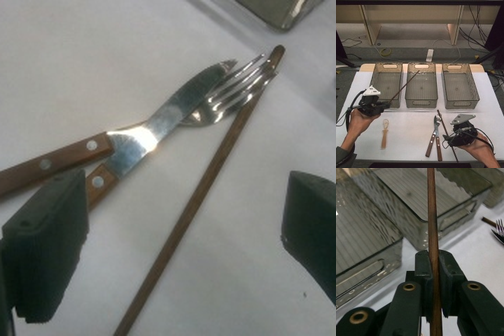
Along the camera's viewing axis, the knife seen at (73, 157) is 164 mm out.
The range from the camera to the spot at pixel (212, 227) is 167 mm.
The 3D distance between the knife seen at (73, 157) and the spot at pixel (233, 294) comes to 110 mm.
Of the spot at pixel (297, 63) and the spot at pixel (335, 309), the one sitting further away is the spot at pixel (297, 63).
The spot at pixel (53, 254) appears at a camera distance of 72 mm.
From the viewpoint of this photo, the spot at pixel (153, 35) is 209 mm away.
